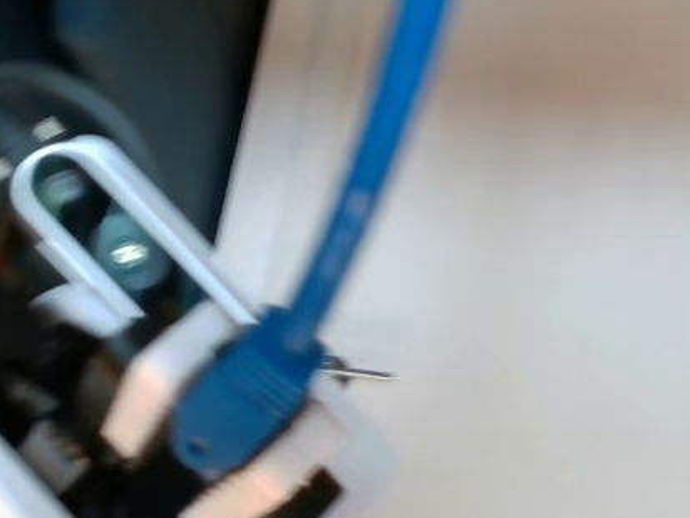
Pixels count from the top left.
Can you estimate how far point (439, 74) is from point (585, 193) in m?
0.35
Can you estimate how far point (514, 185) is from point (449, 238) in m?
0.16
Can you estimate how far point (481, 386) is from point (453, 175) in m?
0.39
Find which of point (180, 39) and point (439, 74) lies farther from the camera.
point (439, 74)
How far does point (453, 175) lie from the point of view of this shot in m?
1.85
